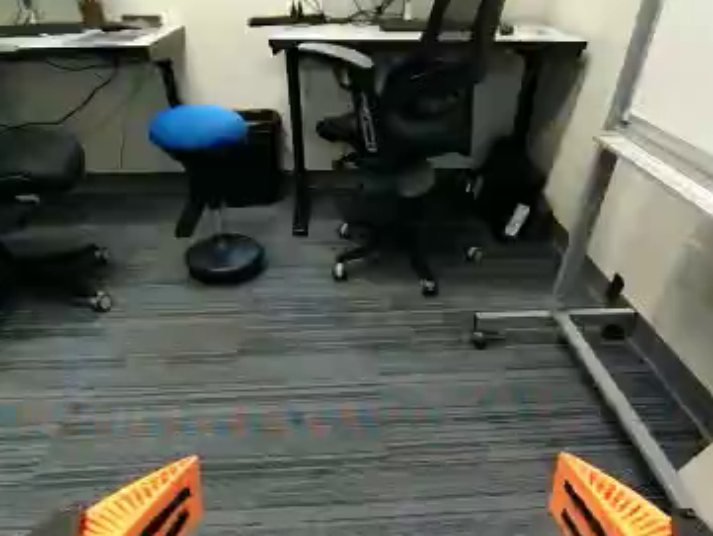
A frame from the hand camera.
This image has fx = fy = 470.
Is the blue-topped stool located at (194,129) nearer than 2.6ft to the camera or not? No
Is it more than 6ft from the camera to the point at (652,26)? No
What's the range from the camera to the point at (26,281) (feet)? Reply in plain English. In this image, the depth of the point at (26,281) is roughly 6.1ft.
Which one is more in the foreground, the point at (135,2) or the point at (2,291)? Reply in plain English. Of the point at (135,2) and the point at (2,291), the shallower in depth is the point at (2,291).
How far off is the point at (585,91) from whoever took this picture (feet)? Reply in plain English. The camera is separated from the point at (585,91) by 6.7ft.
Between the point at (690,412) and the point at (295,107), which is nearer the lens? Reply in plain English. Between the point at (295,107) and the point at (690,412), the lens is nearest to the point at (690,412).
